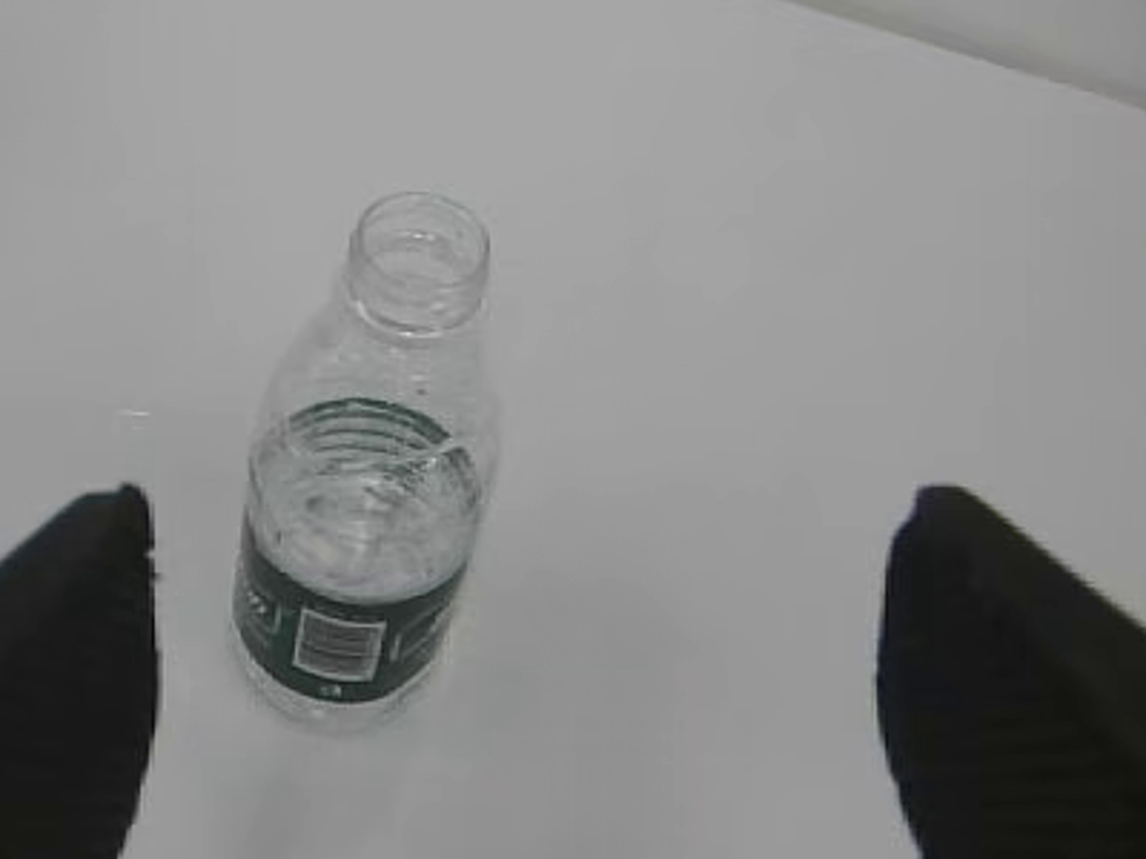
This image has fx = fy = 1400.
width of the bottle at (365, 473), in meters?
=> 0.057 m
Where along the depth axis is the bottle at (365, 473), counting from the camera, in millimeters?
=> 316 mm
